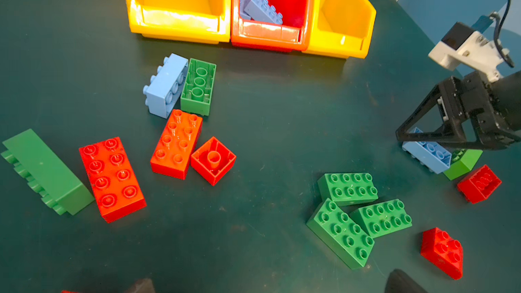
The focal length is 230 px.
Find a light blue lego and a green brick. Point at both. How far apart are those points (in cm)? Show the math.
Light blue lego: pixel (162, 92), depth ≈ 23.1 cm
Green brick: pixel (28, 154), depth ≈ 17.2 cm
Offset in the image plane ≈ 9.3 cm
Depth offset = 23.1 - 17.2 = 5.9 cm
Straight-line distance = √(offset in the image plane² + depth offset²) = √(9.3² + 5.9²) = 11.0 cm
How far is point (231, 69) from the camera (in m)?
0.319
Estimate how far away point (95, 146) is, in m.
0.197
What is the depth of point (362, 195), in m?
0.261
